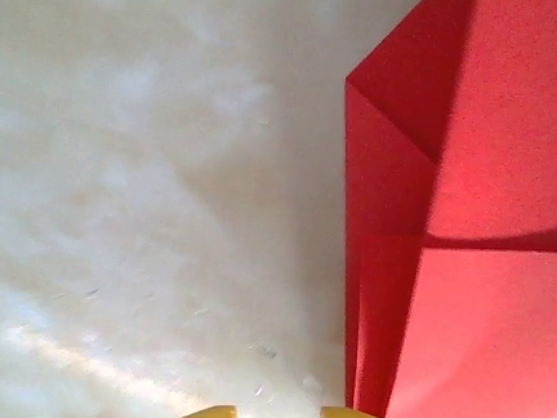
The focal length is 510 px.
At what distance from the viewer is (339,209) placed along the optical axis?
5.40 inches

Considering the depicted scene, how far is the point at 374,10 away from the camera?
0.447ft

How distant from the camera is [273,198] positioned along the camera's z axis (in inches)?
5.43

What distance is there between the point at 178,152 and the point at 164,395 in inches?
2.68

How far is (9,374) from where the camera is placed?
0.142m

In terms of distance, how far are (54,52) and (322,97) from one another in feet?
0.243

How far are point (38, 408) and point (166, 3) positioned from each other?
0.119 meters

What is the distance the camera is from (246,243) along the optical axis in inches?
5.45

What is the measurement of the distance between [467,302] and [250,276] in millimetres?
56

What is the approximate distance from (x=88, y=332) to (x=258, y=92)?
0.082 meters

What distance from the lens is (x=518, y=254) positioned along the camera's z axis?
125 millimetres

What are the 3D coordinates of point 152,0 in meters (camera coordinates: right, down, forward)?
(-0.034, -0.056, 0.139)

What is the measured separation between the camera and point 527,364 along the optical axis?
0.425 ft

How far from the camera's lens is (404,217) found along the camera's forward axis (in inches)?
5.05

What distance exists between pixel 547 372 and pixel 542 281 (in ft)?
0.084

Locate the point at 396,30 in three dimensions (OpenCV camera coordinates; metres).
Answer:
(0.031, -0.046, 0.134)

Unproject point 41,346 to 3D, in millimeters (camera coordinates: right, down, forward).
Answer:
(-67, 39, 141)

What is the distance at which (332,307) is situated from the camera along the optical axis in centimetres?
13.8
